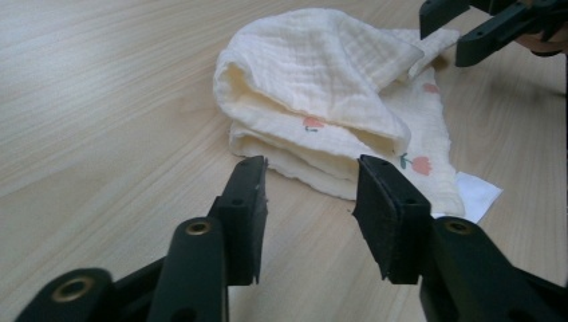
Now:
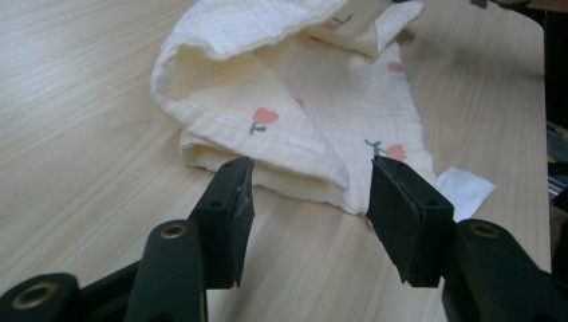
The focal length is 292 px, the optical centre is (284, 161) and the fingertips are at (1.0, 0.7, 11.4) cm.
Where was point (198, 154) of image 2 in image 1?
[244, 145]
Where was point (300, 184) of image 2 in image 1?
[332, 181]
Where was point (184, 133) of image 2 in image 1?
[235, 124]
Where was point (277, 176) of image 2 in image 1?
[312, 171]
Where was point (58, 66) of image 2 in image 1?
[137, 58]
